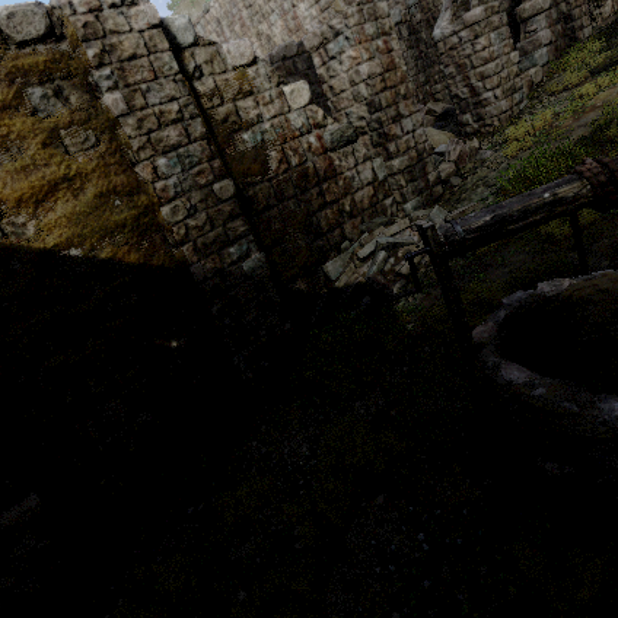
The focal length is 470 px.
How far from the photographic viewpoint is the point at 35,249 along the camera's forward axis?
6.03 meters

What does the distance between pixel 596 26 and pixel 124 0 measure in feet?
59.6

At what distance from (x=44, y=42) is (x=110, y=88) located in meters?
0.97

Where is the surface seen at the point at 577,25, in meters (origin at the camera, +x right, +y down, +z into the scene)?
(8.41, -8.93, 15.36)

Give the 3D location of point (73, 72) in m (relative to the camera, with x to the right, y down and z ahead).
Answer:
(-3.29, -3.29, 6.27)

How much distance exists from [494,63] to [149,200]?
33.3ft

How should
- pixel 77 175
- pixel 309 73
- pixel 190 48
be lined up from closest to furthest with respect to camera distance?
pixel 77 175
pixel 190 48
pixel 309 73

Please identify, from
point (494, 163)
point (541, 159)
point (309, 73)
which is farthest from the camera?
point (309, 73)

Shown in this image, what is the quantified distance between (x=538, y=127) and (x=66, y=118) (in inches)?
375

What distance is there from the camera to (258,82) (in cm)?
826

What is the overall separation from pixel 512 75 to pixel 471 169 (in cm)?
380

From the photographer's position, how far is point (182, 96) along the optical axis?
7.00m

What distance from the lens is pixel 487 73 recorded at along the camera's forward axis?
12.5m

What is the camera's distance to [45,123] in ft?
19.9

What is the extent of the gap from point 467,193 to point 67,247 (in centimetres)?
792

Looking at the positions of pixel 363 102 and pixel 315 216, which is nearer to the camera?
pixel 315 216

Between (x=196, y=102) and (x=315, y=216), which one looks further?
(x=315, y=216)

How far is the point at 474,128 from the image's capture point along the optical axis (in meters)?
13.5

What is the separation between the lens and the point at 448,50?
42.2 ft

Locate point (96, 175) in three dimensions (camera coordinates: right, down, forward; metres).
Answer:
(-3.06, -1.91, 6.50)

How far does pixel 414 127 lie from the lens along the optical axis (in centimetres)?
1049

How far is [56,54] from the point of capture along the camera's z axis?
6127 mm

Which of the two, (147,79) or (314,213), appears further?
(314,213)
